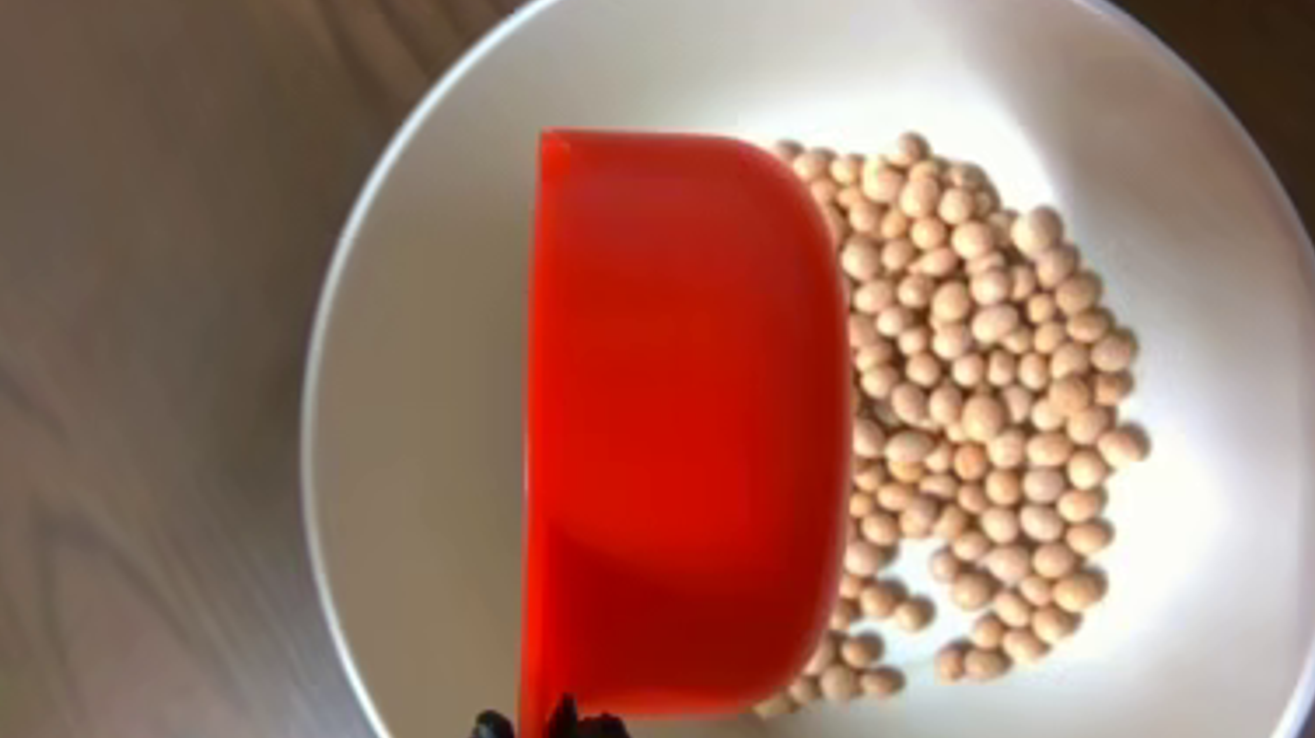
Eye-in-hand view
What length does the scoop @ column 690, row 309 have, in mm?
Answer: 54
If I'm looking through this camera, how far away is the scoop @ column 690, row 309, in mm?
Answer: 98
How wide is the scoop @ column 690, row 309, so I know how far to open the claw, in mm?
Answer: 29
